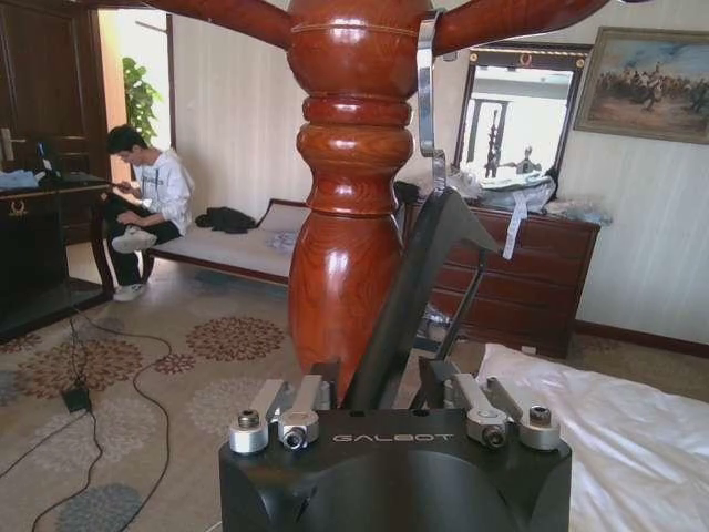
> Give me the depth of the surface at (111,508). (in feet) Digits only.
4.9
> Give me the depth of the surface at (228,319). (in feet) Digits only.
9.5
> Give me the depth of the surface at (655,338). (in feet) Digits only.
10.2
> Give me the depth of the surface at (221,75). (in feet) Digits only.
11.5
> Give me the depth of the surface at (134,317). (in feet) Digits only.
9.1
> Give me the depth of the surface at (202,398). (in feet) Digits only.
6.9
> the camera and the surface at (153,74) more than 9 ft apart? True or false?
true
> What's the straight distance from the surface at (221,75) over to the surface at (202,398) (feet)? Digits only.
8.6
